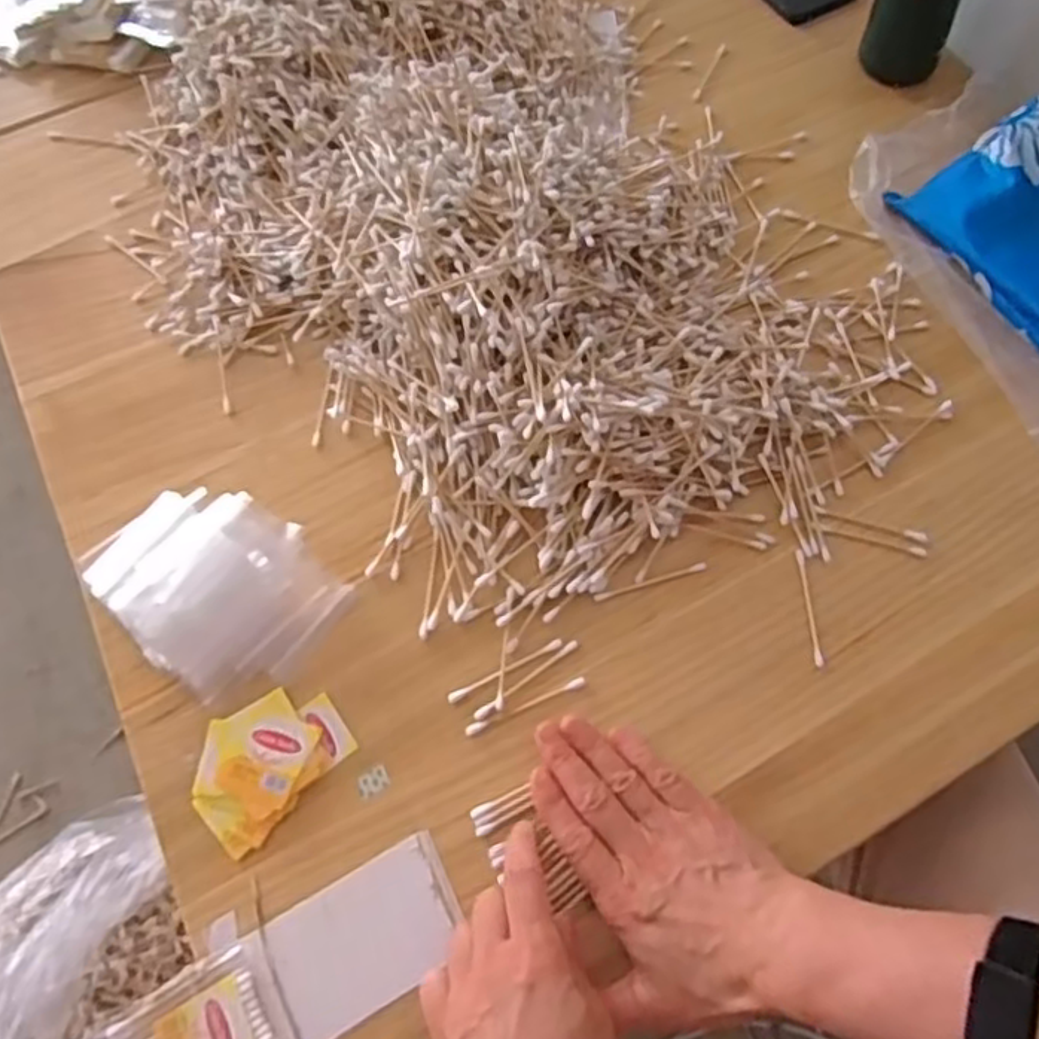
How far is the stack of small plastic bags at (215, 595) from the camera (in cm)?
50.7
